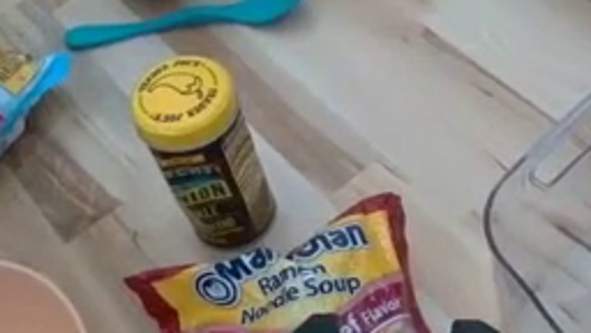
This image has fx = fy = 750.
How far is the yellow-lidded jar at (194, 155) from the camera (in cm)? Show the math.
Actual size ≈ 4.5 cm
Opposite edges: (160, 168), (249, 137)
Size in pixels = √((249 − 160)² + (168 − 137)²) = 94 px
Depth = focal length × actual size ÷ size in pixels = 750 × 4.5 ÷ 94 = 35.9 cm
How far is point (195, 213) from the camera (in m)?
0.40
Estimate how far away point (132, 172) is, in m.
0.46
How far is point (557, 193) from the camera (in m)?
0.41
